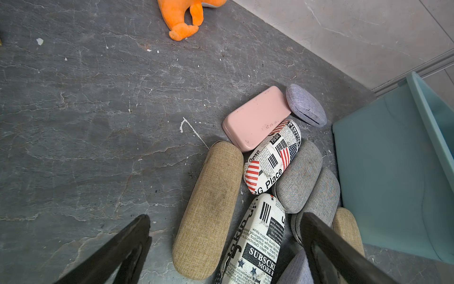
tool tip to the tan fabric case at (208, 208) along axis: 7.6 cm
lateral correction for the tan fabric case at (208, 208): left
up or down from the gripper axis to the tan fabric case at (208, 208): down
